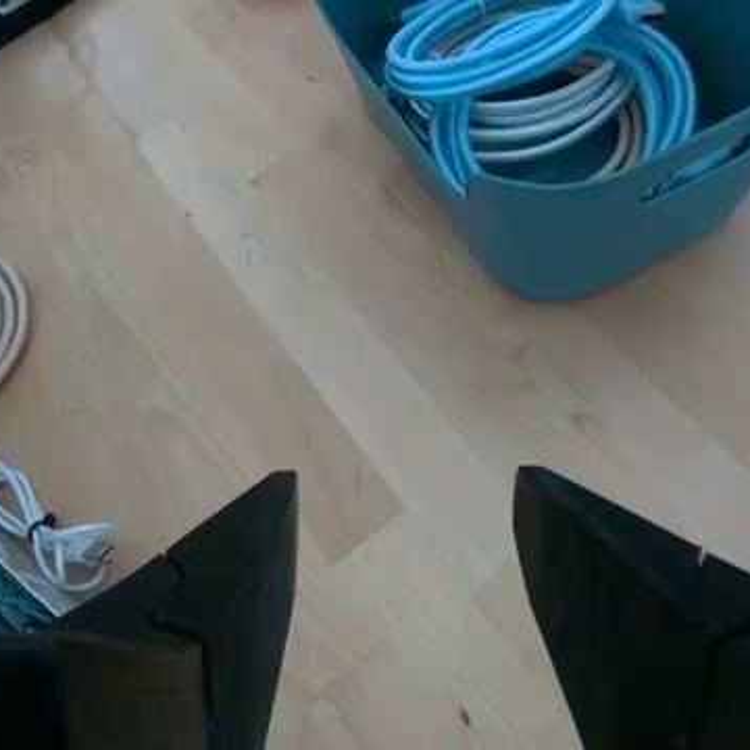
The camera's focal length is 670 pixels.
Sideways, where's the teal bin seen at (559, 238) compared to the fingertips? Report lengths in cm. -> right by 8.9 cm
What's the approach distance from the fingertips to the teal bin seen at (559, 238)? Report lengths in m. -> around 0.214 m
